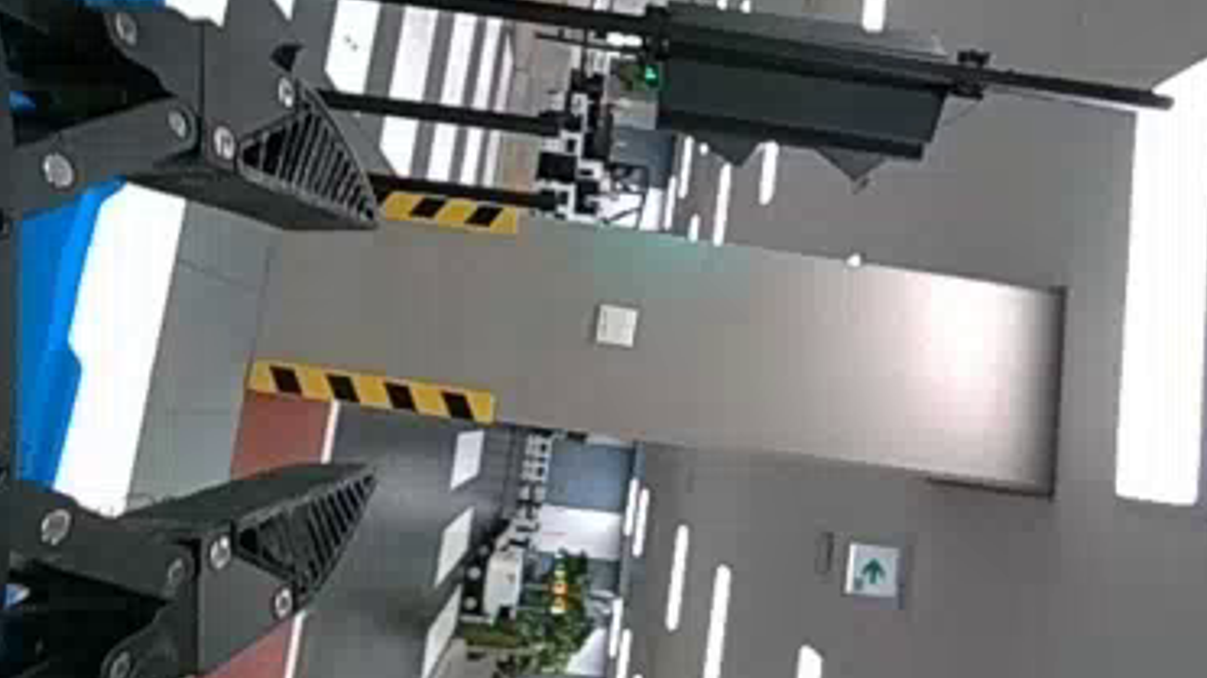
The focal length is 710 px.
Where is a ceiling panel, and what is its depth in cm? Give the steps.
Position in the image: (1169, 287)
Edges: (1157, 500), (1174, 75)
Apparent span = √((1174 − 1157)² + (500 − 75)²) = 425 px
Real span ≈ 123.3 cm
Depth = focal length × real span ÷ apparent span = 710 × 123.3 ÷ 425 = 206.0 cm
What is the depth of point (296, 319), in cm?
224.2
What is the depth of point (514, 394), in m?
2.26
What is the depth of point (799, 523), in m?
4.55
